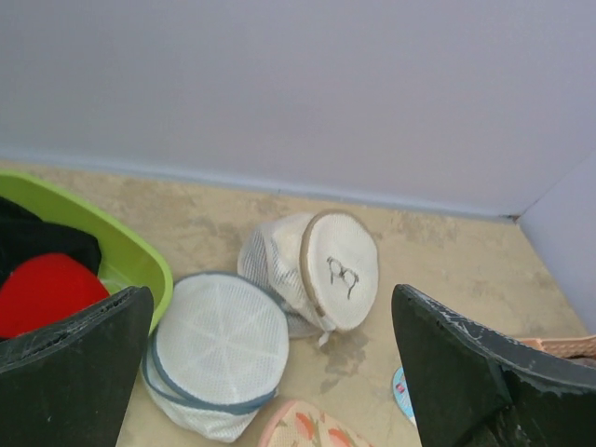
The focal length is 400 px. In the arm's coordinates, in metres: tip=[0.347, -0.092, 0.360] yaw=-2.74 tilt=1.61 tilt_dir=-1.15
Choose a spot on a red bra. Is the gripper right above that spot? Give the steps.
Red bra: pixel (44, 289)
Where the gripper would land: below the image
Gap right in the image ≈ -0.149 m
Gap up in the image ≈ 0.126 m
Image right, in the arm's axes = (cos(yaw), sin(yaw)) = (cos(-2.74), sin(-2.74)) = (-0.920, -0.391)
Image up, in the arm's axes = (-sin(yaw), cos(yaw)) = (0.391, -0.920)
Move = gap right × image right + gap up × image up = -0.149 × (-0.920, -0.391) + 0.126 × (0.391, -0.920) = (0.186, -0.058) m
Goal = tip + move = (0.347, -0.092) + (0.186, -0.058) = (0.533, -0.150) m
Length of the move = √(0.186² + (-0.058)²) = 0.195 m
Lined up (within 0.02 m)? 0.195 ≥ 0.02, so no
